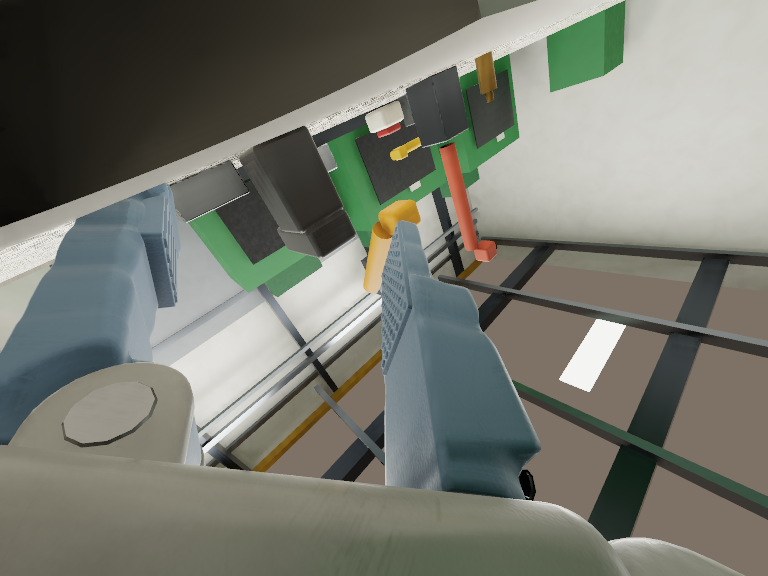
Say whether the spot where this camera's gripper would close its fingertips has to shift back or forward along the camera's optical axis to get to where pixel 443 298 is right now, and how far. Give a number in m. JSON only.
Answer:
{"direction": "back", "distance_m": 0.061}

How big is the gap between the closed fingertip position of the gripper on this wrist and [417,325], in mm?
78

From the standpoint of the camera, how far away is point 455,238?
271.41 inches

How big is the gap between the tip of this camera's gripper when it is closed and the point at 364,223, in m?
3.088

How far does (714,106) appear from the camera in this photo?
12.241ft

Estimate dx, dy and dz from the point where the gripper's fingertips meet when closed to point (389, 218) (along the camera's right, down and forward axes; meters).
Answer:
(0.002, -0.024, 0.038)

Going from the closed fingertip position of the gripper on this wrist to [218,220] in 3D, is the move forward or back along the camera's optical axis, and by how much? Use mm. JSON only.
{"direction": "forward", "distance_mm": 2288}

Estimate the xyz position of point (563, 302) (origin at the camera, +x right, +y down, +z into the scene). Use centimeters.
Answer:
(299.2, 24.2, 474.4)

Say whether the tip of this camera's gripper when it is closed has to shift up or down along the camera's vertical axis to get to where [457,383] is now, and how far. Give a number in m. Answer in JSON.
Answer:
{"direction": "down", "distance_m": 0.039}

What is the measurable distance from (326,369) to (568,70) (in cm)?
614.3

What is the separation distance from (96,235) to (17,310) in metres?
2.128

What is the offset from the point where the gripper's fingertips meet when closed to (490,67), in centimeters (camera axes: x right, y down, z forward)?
(16.4, -32.3, 29.9)

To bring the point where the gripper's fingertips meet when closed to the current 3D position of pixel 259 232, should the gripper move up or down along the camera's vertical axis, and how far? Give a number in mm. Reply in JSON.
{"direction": "up", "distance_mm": 488}

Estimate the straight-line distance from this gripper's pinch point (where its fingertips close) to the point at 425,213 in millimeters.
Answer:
6694

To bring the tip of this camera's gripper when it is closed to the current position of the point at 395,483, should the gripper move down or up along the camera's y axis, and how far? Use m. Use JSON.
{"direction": "down", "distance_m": 0.063}

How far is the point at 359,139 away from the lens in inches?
107.73

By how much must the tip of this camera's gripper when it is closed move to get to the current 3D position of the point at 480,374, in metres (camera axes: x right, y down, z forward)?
(0.019, 0.038, -0.083)

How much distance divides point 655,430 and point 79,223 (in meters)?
4.410

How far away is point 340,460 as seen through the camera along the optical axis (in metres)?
4.033

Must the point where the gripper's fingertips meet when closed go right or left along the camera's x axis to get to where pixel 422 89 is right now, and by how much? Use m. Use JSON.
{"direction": "right", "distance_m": 0.049}
